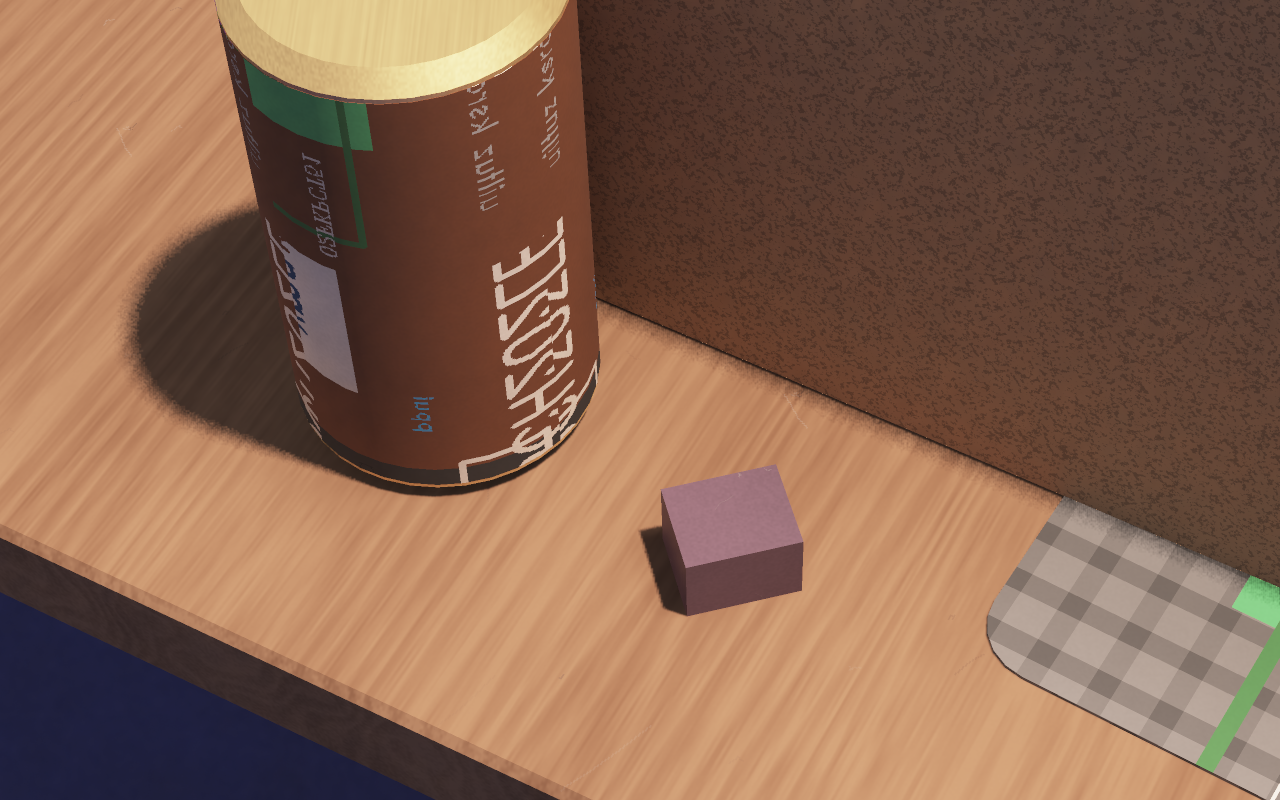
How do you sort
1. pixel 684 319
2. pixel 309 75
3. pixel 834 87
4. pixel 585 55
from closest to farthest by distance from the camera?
pixel 309 75 → pixel 834 87 → pixel 585 55 → pixel 684 319

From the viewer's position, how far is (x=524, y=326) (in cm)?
51.4

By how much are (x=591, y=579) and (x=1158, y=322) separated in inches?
5.01

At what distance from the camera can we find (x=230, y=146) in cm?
61.3

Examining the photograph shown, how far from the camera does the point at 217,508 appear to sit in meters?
0.547

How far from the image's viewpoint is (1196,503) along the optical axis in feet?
1.709

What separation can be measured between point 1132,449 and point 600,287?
126 millimetres

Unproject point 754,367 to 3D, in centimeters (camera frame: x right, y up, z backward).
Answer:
(2.5, 0.7, -56.7)

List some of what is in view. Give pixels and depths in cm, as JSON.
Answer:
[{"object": "block", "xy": [732, 540], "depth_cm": 51.7}]

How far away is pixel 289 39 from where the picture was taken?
45.9 centimetres

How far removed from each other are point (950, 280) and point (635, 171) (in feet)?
0.237

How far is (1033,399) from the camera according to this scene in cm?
52.4

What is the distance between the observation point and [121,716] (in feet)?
4.200

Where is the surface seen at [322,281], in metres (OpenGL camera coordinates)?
(-0.061, 0.023, -0.501)

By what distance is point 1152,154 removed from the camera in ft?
1.501

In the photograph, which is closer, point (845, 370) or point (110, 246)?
point (845, 370)

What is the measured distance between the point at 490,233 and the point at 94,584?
0.122 m

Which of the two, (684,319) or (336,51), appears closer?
(336,51)
